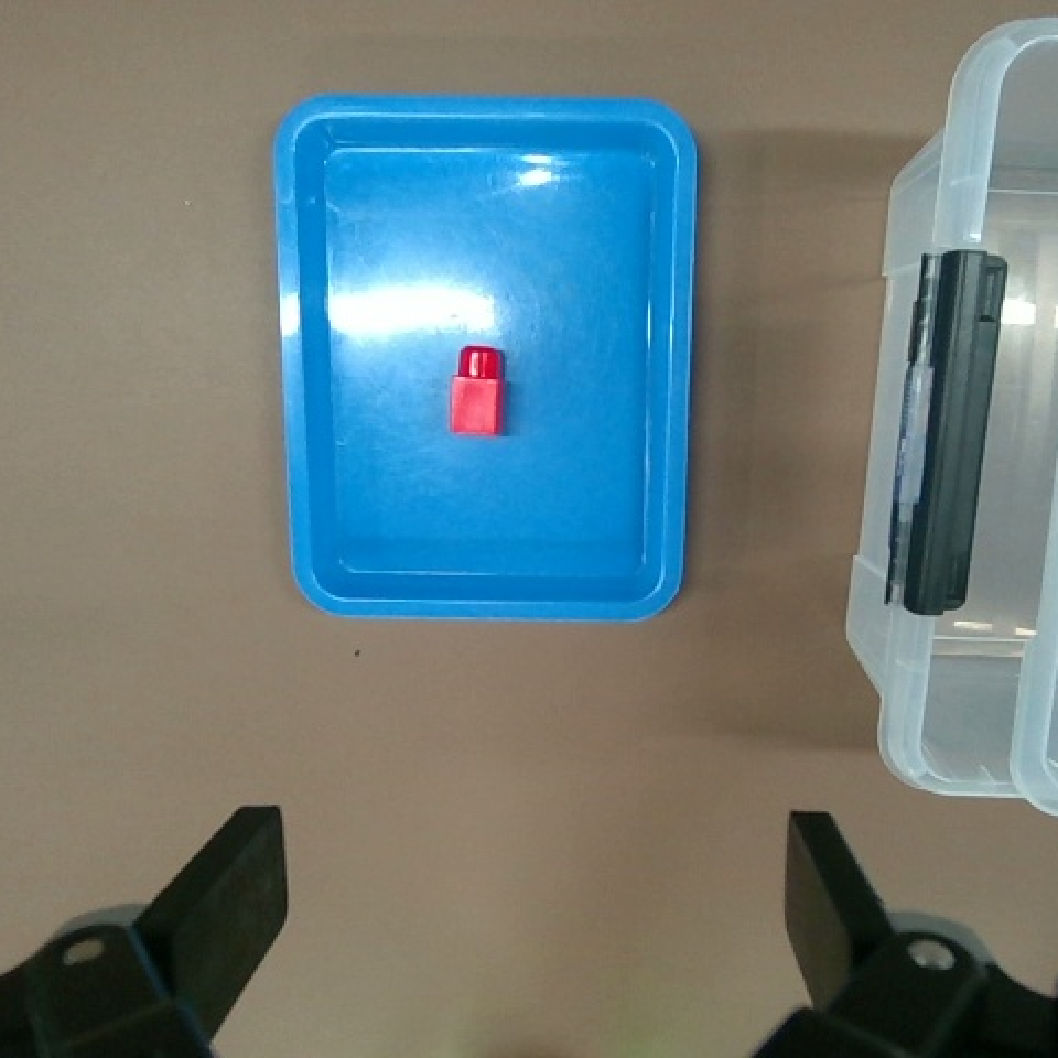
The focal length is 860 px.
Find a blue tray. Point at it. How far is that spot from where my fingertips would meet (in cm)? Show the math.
Where the fingertips would meet: pixel (535, 861), depth ≈ 16.4 cm
Blue tray: pixel (516, 225), depth ≈ 56.0 cm
Forward = object depth - fingertip depth = 56.0 - 16.4 = 39.6 cm
Right of the fingertips ≈ -3.7 cm
Down from the fingertips ≈ -26.8 cm
Total distance = √(forward² + right² + down²) = √(39.6² + (-3.7)² + (-26.8)²) = 48.0 cm
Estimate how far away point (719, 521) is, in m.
0.60
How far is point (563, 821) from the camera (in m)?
0.64
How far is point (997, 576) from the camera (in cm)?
60.5
